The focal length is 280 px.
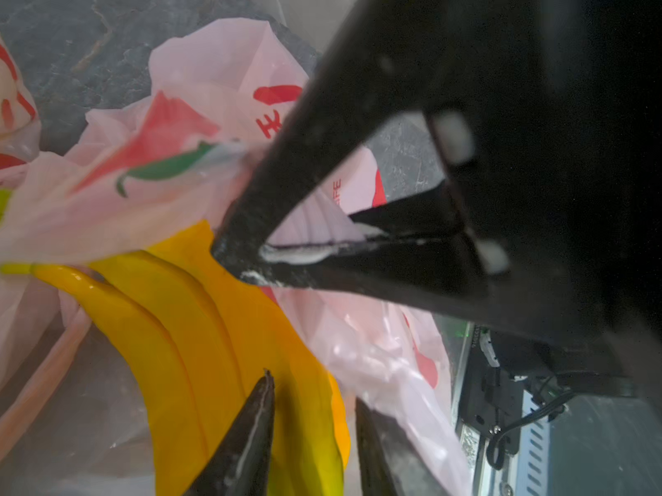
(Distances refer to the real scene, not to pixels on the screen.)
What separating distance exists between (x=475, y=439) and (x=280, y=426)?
0.945 ft

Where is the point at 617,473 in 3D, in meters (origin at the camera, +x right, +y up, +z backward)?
(0.338, -0.250, -0.360)

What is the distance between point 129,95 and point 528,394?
573mm

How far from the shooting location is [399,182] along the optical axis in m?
0.409

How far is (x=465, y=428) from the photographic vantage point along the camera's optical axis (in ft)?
1.025

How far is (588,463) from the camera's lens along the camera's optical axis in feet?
1.151

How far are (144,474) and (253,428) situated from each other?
0.210 meters

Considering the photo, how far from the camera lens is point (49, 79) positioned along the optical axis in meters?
0.275

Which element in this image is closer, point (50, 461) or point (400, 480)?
point (400, 480)

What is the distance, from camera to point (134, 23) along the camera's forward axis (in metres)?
0.340

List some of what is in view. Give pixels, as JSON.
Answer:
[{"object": "yellow banana", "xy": [193, 326]}]

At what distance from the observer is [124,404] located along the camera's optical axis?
0.691 ft

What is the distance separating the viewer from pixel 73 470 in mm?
188

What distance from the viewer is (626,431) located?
389 mm

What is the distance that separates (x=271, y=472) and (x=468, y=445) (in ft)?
0.910

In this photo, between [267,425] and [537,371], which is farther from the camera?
[537,371]

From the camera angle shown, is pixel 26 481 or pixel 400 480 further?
pixel 26 481

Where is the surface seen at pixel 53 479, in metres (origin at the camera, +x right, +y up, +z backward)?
(-0.189, -0.147, -0.183)
